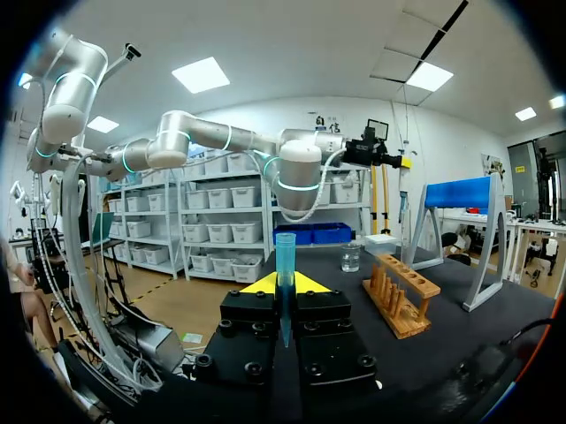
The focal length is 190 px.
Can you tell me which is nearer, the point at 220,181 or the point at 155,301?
the point at 155,301

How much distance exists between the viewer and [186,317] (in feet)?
4.22

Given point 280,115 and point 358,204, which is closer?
point 358,204

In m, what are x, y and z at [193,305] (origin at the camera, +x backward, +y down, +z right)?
(-1.529, 1.005, -0.952)

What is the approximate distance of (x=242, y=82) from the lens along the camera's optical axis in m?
2.10

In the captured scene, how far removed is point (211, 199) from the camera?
217.1 centimetres

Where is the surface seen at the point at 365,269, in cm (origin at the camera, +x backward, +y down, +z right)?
(-55.0, 20.9, 25.9)

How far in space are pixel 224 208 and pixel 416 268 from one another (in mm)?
2021

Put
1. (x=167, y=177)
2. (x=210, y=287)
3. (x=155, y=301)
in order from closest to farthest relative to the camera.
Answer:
(x=155, y=301) < (x=210, y=287) < (x=167, y=177)

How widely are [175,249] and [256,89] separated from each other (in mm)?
2665

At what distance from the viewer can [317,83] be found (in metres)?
2.19

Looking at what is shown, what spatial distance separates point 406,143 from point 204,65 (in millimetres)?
2249

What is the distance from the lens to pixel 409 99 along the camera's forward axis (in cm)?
224.5

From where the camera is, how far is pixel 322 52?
5.067ft

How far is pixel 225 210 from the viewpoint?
2.07 m

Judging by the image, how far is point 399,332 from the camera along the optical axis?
209 mm

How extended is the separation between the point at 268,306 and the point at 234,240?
7.101ft
